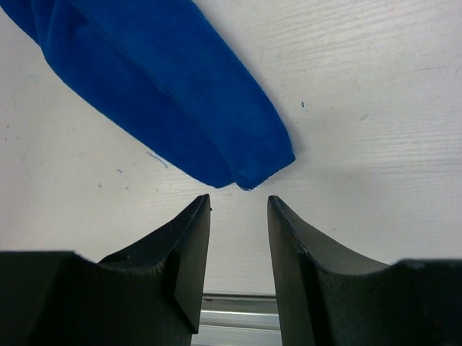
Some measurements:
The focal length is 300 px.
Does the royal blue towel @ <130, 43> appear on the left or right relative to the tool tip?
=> left
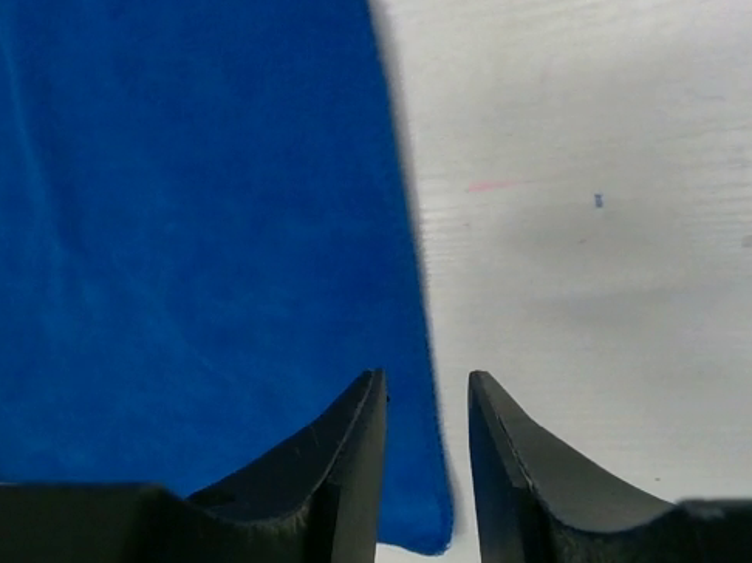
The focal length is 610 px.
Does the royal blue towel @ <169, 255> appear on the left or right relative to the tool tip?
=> left
